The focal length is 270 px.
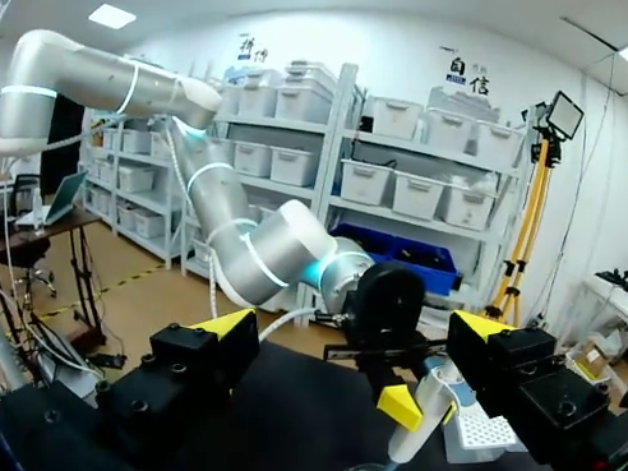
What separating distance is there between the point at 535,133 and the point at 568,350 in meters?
2.083

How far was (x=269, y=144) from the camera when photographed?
86.32 inches

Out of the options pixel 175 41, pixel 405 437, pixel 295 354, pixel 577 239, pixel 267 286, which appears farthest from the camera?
pixel 175 41

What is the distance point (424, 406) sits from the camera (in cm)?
15.4

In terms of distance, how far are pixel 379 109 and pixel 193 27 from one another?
2.839 metres

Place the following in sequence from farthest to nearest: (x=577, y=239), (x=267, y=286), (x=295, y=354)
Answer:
(x=577, y=239) → (x=295, y=354) → (x=267, y=286)

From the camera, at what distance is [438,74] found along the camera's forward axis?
1.683 metres

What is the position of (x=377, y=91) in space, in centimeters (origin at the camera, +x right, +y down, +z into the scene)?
(47.3, -114.8, 188.0)

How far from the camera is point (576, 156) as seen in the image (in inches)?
53.83

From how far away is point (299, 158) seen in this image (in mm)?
1687

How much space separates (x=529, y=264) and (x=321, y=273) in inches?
86.44

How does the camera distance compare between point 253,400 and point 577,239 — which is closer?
point 253,400

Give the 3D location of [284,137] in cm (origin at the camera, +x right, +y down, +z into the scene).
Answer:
(-26.6, -80.8, 213.0)

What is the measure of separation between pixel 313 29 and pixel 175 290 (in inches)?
100.24

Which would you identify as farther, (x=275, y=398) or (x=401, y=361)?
(x=275, y=398)

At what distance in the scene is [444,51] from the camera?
161.4 cm

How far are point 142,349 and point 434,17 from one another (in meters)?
3.244

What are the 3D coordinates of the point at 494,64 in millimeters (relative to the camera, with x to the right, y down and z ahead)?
(1416, -1397, 1486)

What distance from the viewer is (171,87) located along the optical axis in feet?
1.344

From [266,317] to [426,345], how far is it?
5.882 ft

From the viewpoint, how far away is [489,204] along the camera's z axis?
1264mm

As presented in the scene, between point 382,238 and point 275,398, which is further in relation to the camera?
point 382,238

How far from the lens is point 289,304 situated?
1.915 metres
